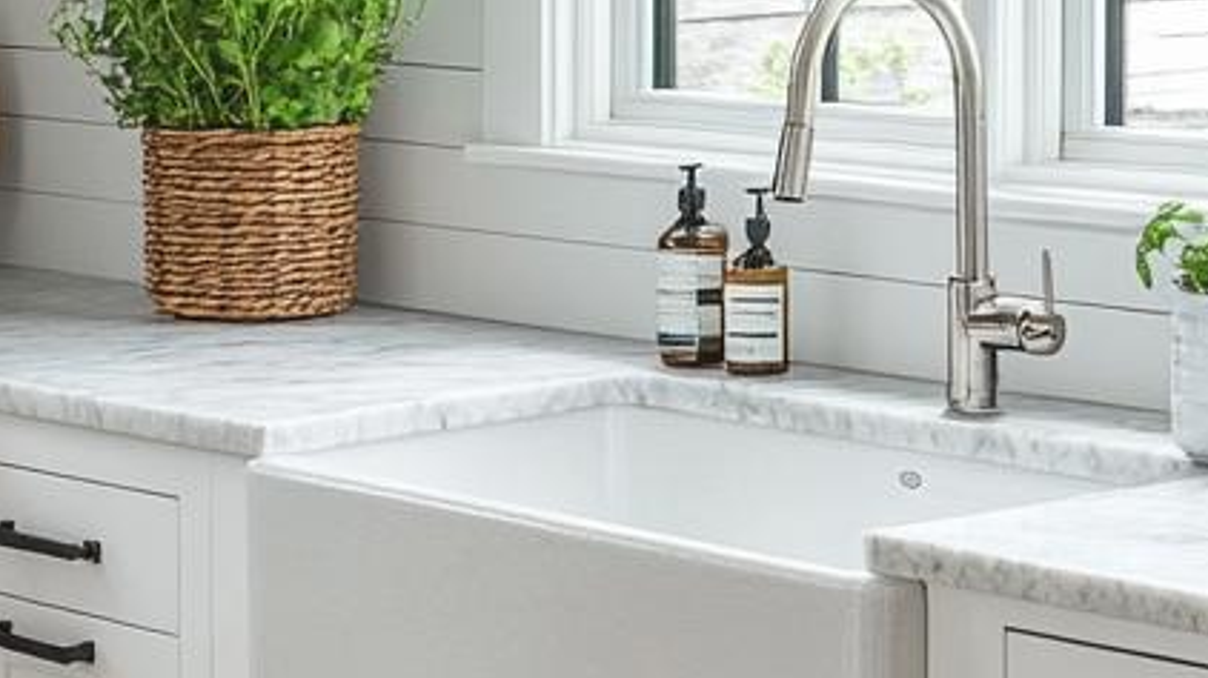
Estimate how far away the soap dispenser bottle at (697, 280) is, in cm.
358.6
